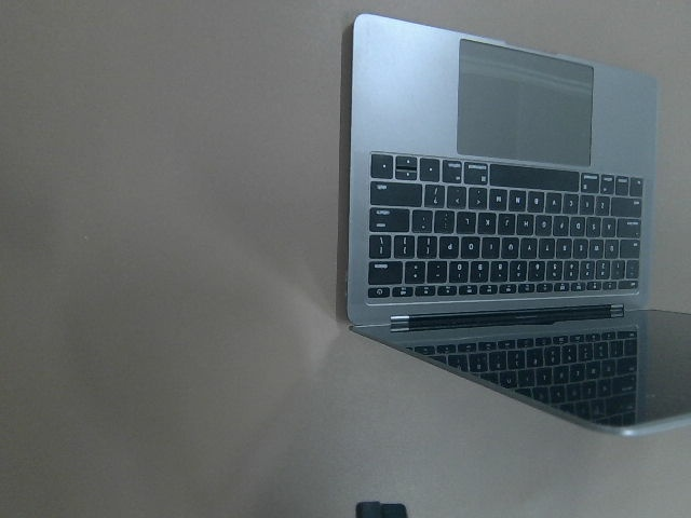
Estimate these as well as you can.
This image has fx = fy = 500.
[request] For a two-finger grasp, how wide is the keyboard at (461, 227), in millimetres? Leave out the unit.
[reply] 103
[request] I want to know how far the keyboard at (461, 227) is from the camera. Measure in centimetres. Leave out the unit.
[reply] 37.5
